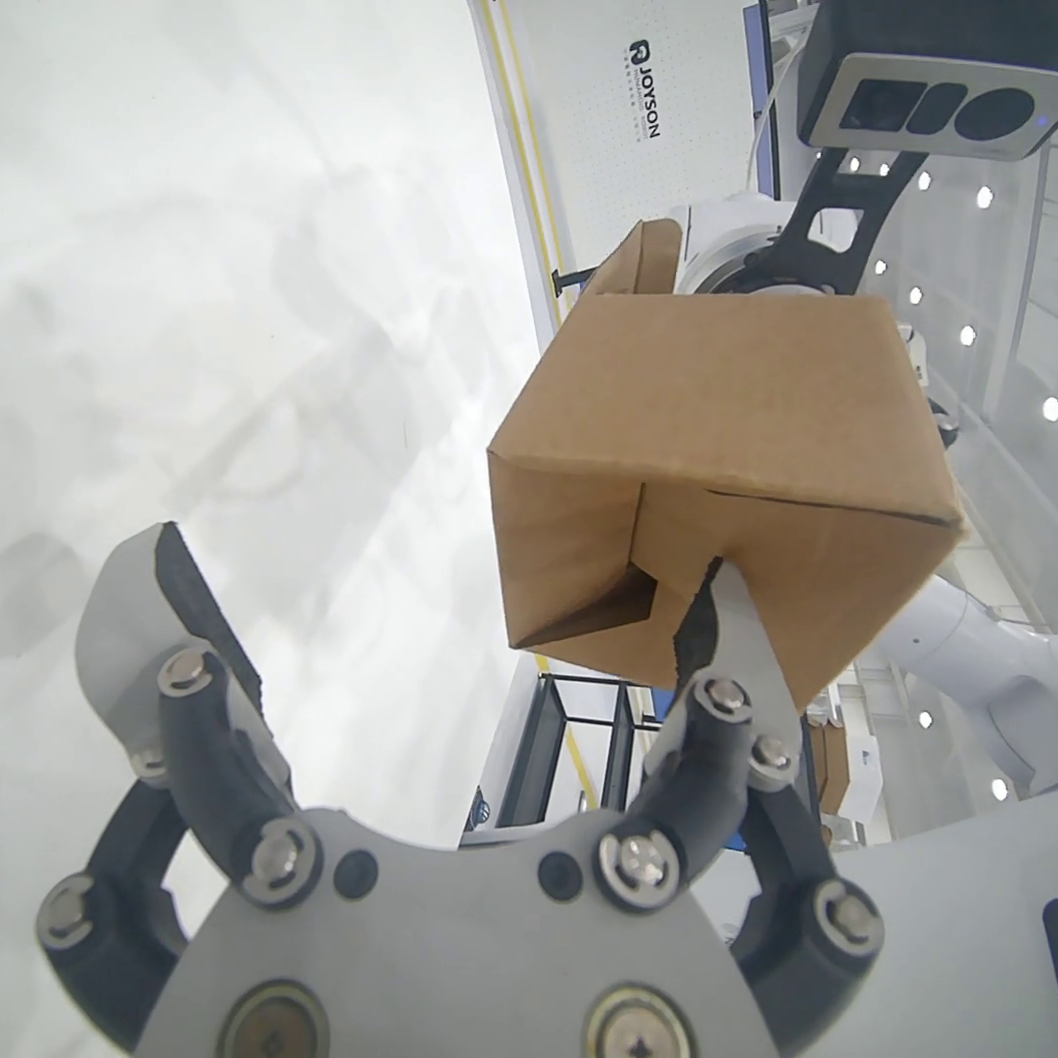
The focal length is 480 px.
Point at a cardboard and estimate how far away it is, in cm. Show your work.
Position in the image: (676, 431)
Edge pixels: (514, 404), (938, 563)
Span in pixels = sqrt((938 - 514)**2 + (563 - 404)**2) = 453 px
Physical span ~ 8.2 cm
Depth = focal length * physical span / span in pixels = 480 * 8.2 / 453 = 8.7 cm
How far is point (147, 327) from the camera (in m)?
0.167
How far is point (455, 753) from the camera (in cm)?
38.5
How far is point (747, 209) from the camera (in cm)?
23.7
